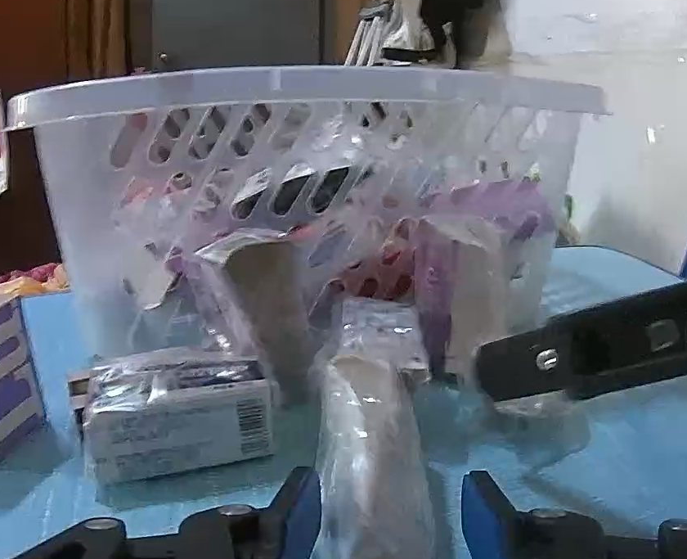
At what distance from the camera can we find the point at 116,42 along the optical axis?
7.979 ft

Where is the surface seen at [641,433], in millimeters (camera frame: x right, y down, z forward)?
(117, 59, 214)

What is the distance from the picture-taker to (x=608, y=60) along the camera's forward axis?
0.97 m

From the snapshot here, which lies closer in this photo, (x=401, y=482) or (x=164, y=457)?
(x=401, y=482)

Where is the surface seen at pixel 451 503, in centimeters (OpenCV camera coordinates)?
(3.3, 7.0, 18.0)

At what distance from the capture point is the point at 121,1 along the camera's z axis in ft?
7.91

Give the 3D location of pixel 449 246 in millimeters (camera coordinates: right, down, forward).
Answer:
(43, -14, 245)

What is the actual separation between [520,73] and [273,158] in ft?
3.79

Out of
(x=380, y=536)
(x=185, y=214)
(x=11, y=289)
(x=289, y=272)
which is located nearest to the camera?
(x=380, y=536)

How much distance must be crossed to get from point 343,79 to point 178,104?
0.07 meters

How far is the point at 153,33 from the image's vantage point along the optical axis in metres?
2.44

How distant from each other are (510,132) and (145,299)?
179 millimetres

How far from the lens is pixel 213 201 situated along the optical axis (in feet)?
0.82

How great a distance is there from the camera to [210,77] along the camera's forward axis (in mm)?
225

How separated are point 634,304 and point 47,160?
8.86 inches

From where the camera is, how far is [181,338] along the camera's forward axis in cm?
26.0

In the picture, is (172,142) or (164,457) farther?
(172,142)

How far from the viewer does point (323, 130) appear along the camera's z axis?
248 millimetres

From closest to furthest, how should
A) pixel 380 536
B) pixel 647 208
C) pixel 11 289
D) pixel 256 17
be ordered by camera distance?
pixel 380 536
pixel 647 208
pixel 11 289
pixel 256 17

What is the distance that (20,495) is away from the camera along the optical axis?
0.599ft

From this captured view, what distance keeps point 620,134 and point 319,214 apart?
0.89m

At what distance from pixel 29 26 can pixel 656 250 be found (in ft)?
7.37

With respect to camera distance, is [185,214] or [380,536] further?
[185,214]
